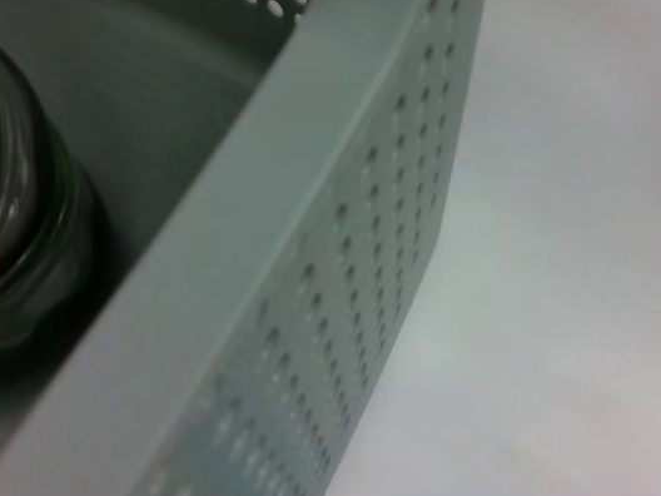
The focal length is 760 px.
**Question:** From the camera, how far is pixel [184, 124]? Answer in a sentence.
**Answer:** The camera is 253 millimeters from pixel [184, 124].

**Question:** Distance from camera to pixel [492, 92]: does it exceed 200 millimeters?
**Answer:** yes

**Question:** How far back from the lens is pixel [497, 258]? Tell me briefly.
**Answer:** 229 millimeters, roughly.

